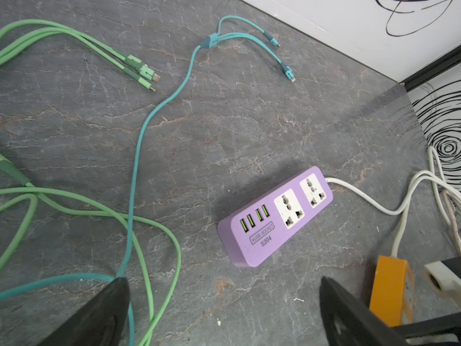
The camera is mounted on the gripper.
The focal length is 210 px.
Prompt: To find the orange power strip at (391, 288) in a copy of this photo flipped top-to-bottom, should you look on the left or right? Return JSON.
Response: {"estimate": "right"}

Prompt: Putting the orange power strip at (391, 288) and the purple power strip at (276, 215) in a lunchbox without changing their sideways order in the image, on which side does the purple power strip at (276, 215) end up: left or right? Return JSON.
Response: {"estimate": "left"}

